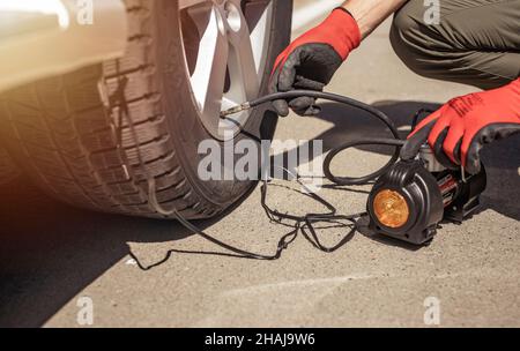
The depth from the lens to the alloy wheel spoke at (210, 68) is 1.33 m.
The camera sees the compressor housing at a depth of 1.23 m.
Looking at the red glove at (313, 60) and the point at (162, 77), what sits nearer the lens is the point at (162, 77).
